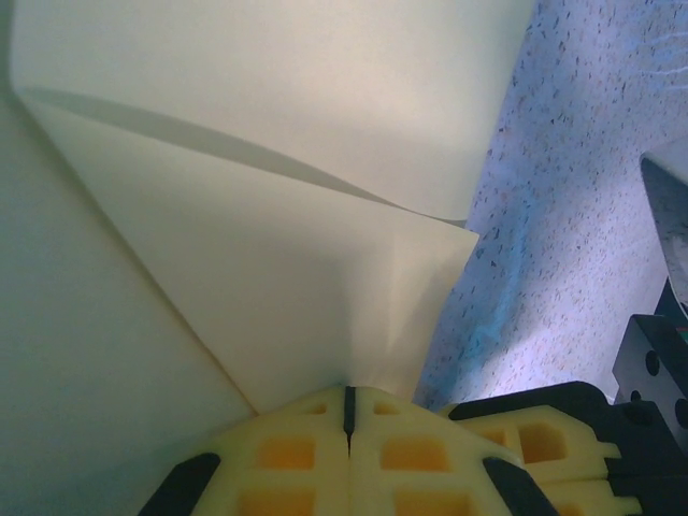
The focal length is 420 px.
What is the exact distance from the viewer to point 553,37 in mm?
114

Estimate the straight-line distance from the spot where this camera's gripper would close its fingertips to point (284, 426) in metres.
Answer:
0.025

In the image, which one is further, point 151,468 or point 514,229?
point 514,229

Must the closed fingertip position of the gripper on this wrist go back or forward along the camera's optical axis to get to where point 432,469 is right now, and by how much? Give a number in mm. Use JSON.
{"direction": "back", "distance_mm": 23}

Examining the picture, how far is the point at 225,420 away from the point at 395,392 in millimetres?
51

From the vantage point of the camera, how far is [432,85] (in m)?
0.084

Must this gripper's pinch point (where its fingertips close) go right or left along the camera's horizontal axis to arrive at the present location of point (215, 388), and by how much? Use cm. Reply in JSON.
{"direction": "left", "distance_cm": 2.2}

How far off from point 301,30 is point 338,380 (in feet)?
0.219

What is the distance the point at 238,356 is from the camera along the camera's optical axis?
69 millimetres

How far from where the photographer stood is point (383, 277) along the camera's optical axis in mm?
91

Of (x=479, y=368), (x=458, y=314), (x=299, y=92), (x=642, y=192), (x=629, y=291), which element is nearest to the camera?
(x=299, y=92)

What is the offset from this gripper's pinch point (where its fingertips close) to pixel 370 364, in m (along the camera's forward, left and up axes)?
(0.004, -0.005, 0.009)

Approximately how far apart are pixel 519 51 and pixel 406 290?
67 mm

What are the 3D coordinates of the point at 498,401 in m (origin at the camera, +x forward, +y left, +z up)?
(0.111, -0.041, -0.038)

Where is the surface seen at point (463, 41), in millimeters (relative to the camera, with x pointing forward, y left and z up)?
(87, -25, 45)

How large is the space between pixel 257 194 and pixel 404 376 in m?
0.068

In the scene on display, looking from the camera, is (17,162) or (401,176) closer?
(17,162)

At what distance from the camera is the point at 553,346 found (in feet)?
0.691

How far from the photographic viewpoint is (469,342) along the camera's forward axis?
0.135 meters

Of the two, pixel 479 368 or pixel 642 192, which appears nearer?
pixel 479 368

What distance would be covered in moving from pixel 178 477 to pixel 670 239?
9.9cm

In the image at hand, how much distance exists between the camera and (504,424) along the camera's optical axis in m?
0.104

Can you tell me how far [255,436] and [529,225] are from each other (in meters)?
0.114

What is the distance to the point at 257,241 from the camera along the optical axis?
65 mm

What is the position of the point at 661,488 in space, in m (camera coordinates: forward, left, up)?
(0.081, -0.062, -0.045)

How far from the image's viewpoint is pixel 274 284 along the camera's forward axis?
70mm

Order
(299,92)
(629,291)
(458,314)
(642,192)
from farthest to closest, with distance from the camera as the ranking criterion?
(629,291)
(642,192)
(458,314)
(299,92)
